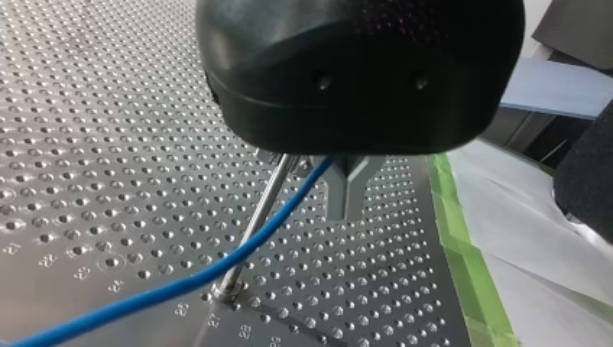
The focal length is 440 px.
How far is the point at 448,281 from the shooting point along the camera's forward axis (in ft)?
1.319

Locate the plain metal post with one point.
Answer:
(260, 217)

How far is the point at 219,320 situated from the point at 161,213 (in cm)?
9.6

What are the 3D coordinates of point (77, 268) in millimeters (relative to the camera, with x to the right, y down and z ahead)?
(-135, 47, 254)

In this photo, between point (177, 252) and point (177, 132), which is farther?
point (177, 132)

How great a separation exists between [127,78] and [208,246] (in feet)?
0.794

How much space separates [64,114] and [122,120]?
4.5cm

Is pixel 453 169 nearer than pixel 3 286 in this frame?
No

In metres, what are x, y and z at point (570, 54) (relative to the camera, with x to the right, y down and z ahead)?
(0.723, -0.372, 1.230)

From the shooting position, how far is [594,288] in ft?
1.740

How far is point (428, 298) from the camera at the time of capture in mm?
368

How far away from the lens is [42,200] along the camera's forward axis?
0.929 ft

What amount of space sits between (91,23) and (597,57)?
1.202m

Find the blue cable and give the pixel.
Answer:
(217,266)

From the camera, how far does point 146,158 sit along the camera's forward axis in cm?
36.3

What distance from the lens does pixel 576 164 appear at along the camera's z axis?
2.577 ft

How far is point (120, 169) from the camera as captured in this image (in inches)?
13.27

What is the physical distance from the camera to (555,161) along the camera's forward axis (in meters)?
1.205

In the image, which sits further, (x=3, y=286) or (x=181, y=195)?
(x=181, y=195)
